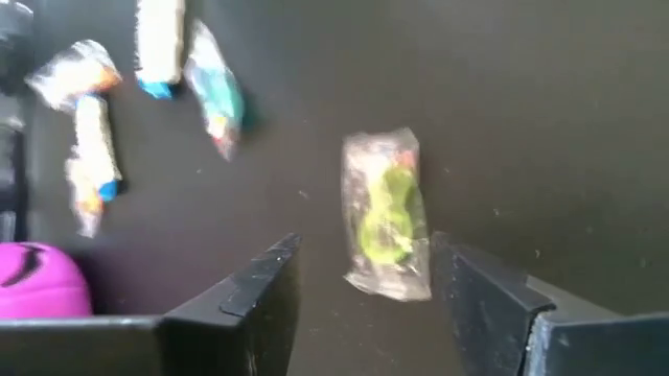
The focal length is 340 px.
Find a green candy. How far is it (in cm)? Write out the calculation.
Position in the image: (387, 213)
Edge pixels: (382, 133), (388, 296)
Size in the image = √((388 − 382)² + (296 − 133)²) = 163 px
Physical size ≈ 7.6 cm
Depth = focal length × physical size ÷ size in the image = 340 × 7.6 ÷ 163 = 15.9 cm
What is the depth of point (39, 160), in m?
0.366
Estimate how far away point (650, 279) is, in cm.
11.0
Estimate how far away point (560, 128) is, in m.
0.123
